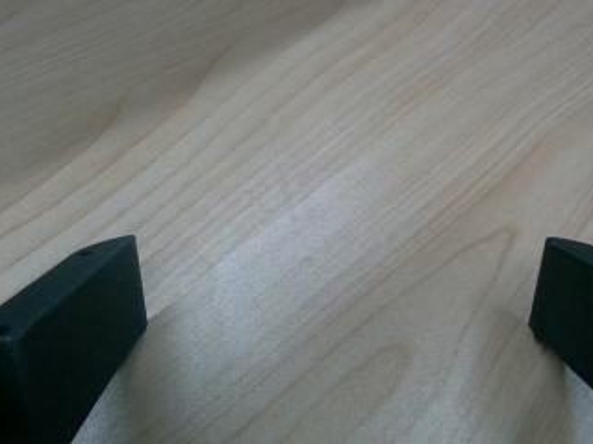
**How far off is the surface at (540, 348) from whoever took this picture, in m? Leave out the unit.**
0.121

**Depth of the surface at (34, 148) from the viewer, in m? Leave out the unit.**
0.166

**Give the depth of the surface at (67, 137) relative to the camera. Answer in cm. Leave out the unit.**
17.0

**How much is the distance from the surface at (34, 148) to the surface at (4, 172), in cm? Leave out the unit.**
1.5

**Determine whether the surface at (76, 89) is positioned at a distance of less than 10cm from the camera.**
No

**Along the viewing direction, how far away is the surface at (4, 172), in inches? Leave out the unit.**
6.2

